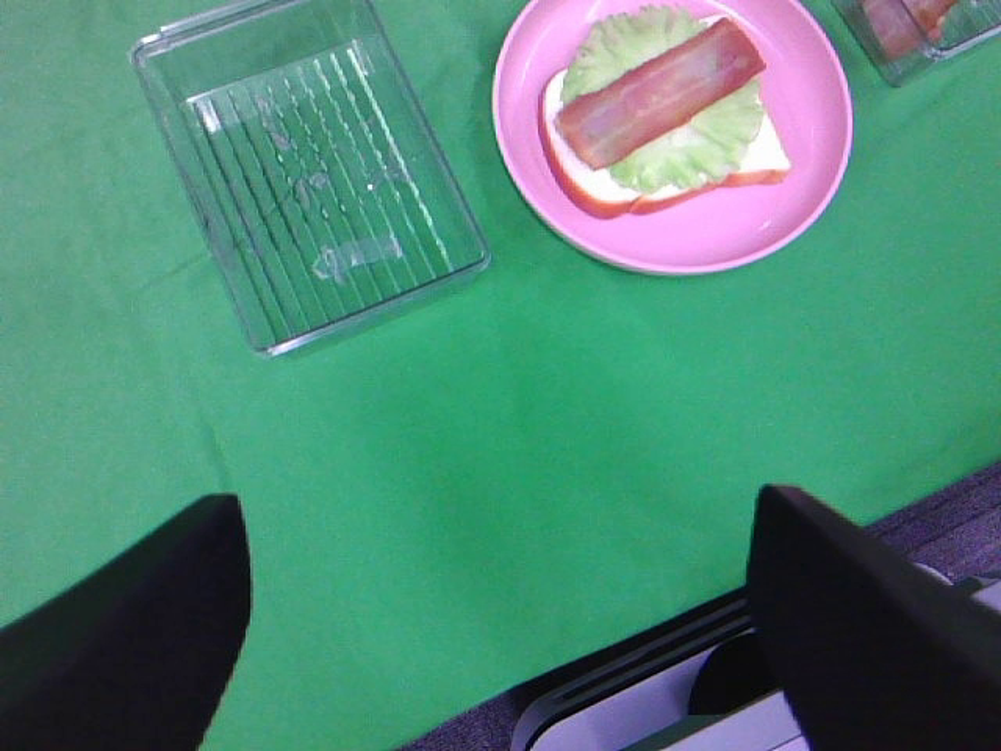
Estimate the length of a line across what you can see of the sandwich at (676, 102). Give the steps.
True span ~ 13.2 cm
Edge pixels: (540, 134), (759, 83)
Span in the image = sqrt((759 - 540)**2 + (134 - 83)**2) = 225 px
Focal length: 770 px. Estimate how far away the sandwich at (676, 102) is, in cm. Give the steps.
Distance = focal length * true span / span in the image = 770 * 13.2 / 225 = 45.2 cm
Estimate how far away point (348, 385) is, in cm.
43.6
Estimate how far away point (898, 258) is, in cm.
47.1
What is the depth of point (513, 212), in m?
0.46
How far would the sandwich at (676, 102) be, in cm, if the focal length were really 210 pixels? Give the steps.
Distance = focal length * true span / span in the image = 210 * 13.2 / 225 = 12.3 cm
